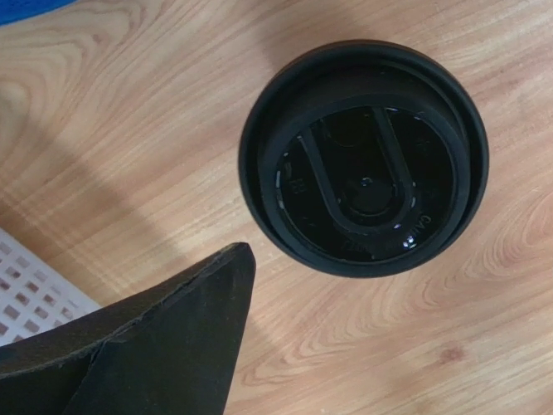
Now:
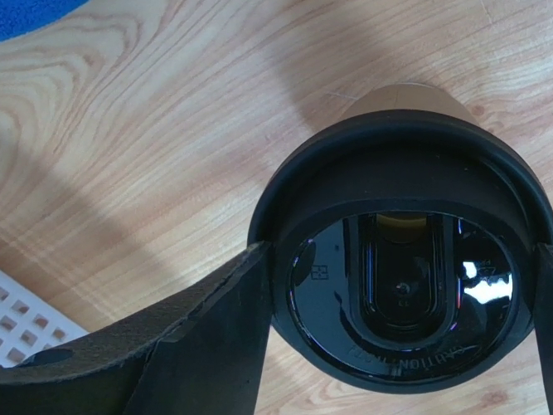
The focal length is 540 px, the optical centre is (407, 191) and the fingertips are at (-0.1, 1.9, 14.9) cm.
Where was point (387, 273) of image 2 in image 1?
[351, 171]
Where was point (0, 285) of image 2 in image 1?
[4, 242]
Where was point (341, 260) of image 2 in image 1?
[314, 168]
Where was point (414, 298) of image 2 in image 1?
[375, 189]
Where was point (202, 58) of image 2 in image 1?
[197, 38]
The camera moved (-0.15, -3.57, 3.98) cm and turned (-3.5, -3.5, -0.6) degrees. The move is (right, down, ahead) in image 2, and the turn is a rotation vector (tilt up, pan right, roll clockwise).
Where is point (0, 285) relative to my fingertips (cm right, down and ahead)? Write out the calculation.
Match in image 1: (4, 242)
Lens distortion: small
With the camera's turn undone = (4, 242) rotated by (3.5, 3.5, 0.6) degrees = (54, 204)
Shift in y = 204 - 285 = -81 px
Pixels from centre = 204 - 191 = 13 px
Depth = (focal length × move down - pixels from centre × move ahead) / shift = (540 × (-3.57) - 13 × 3.98) / (-81) = (-1927.8 - 51.74) / (-81) = -1979.54 / (-81) = 24.4 cm
Right of the camera ≈ -18.6 cm
Down from the camera ≈ 4.3 cm
Offset = (right, down, depth) - fingertips = (-18.6, 4.3, 24.4) - (-0.1, 1.9, 14.9) = (-18.5, 2.4, 9.5) cm
Is that point where the fingertips would close? no
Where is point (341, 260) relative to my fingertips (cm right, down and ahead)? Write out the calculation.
Match in image 1: (314, 168)
Lens distortion: small
With the camera's turn undone = (314, 168) rotated by (3.5, 3.5, 0.6) degrees = (348, 134)
Shift in y = 134 - 260 = -126 px
Pixels from centre = 134 - 191 = -57 px
Depth = (focal length × move down - pixels from centre × move ahead) / shift = (540 × (-3.57) - (-57) × 3.98) / (-126) = (-1927.8 - (-226.86)) / (-126) = -1700.94 / (-126) = 13.5 cm
Right of the camera = (x - centre x) × depth / focal length = (341 - 407) × 13.5 / 540 = -1.6 cm
Down from the camera = (y - centre y) × depth / focal length = (260 - 191) × 13.5 / 540 = 1.7 cm
Offset = (right, down, depth) - fingertips = (-1.6, 1.7, 13.5) - (-0.1, 1.9, 14.9) = (-1.5, -0.2, -1.4) cm
Is that point where the fingertips would close? maybe
